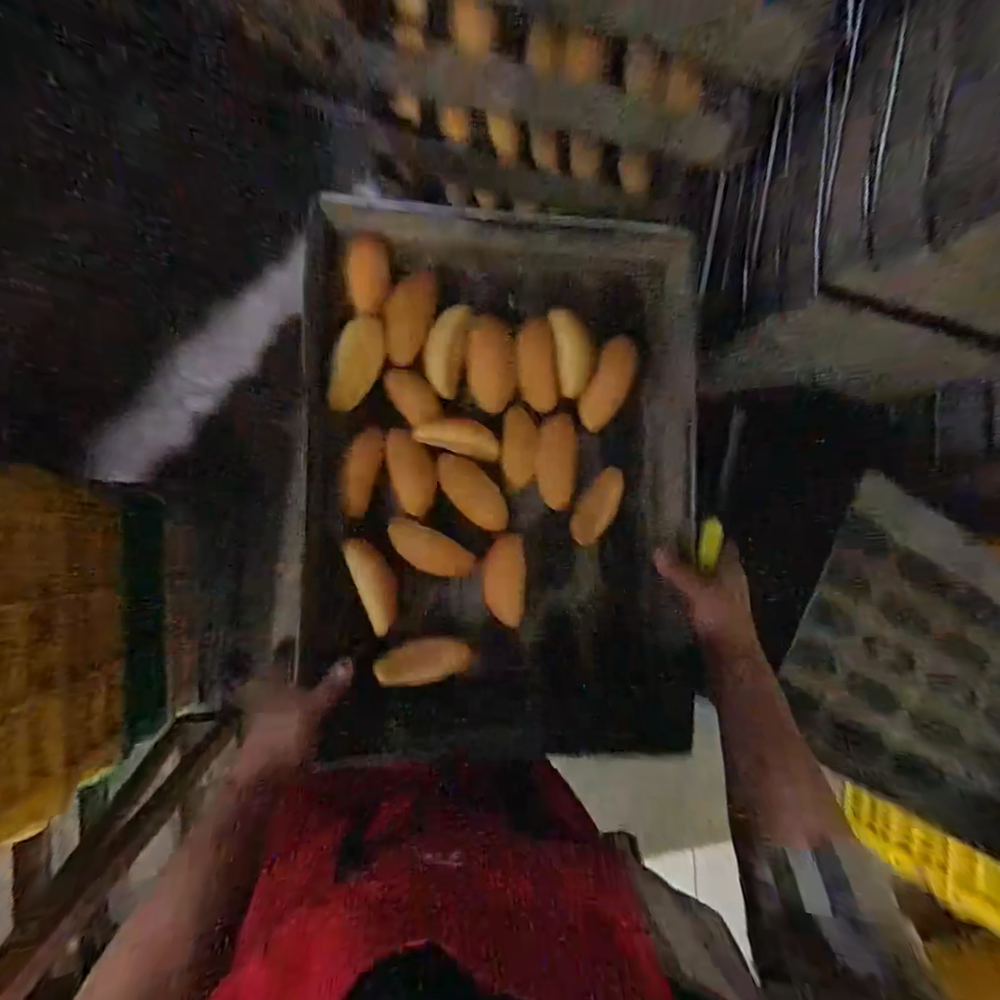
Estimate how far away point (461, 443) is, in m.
0.465
